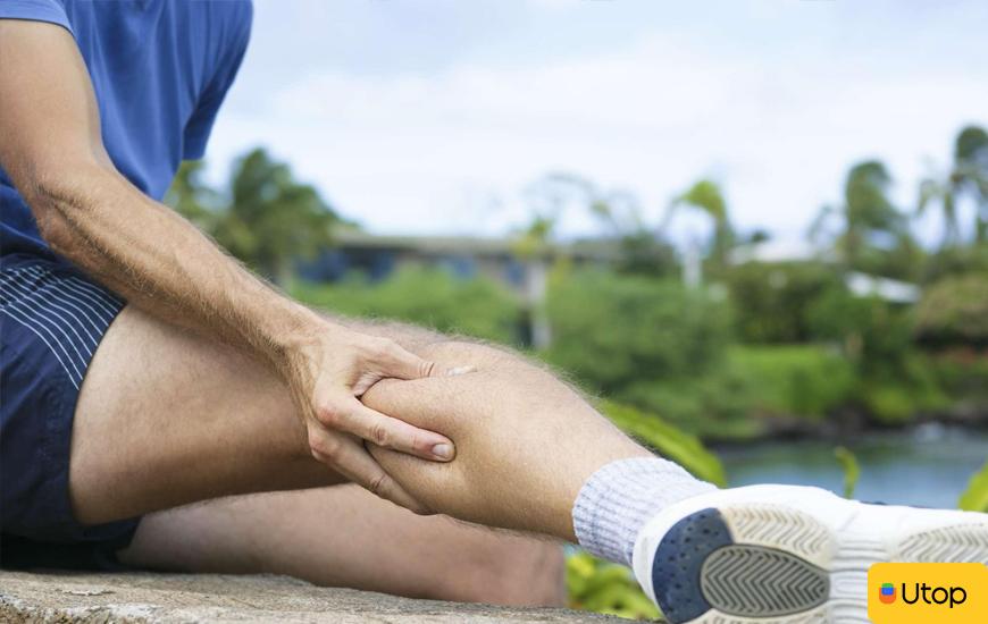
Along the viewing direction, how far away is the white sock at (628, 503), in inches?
Estimated at 49.8 in.
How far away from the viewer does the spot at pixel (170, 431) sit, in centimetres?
Roughly 154.3 cm.
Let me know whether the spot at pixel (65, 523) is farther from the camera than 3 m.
No
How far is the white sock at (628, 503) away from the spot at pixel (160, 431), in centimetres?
Looks like 49.4 cm.
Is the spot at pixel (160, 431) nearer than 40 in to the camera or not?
No
